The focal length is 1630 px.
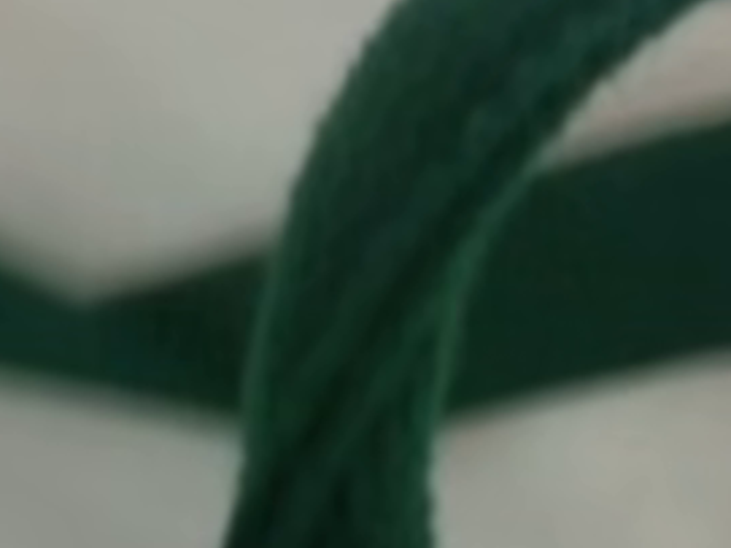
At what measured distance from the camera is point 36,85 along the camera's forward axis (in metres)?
0.320

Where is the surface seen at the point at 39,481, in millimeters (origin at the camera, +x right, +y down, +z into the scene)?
(-64, 41, 317)

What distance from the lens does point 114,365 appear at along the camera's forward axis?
1.046 feet

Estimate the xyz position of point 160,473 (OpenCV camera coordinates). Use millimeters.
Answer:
(-40, 39, 319)

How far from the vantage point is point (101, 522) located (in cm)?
31.8

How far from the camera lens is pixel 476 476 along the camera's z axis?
0.327 meters

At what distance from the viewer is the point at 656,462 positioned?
327 millimetres

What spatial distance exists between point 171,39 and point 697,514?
0.461ft

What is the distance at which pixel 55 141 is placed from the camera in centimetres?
32.0

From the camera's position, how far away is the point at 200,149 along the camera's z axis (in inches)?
12.67

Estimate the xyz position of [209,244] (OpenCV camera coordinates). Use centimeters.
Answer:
(-3.1, -0.6, 32.2)

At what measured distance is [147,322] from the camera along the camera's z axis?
31.9 cm

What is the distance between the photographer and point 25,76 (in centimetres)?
32.0

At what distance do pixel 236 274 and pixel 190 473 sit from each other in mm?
40
